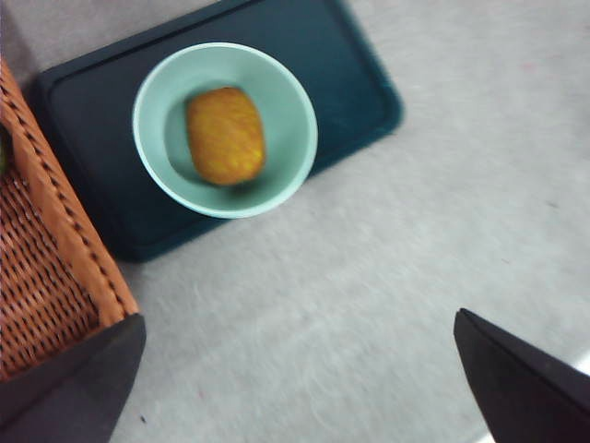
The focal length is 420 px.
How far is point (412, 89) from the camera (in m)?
0.385
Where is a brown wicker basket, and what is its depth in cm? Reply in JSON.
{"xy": [55, 249], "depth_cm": 29.9}
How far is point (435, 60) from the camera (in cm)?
39.4
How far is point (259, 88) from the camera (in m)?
0.319
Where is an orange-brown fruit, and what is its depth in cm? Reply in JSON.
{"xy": [226, 136], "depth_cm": 29.9}
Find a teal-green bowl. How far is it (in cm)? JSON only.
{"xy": [298, 125], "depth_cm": 31.2}
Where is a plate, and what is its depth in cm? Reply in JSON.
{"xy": [359, 83], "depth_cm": 37.3}
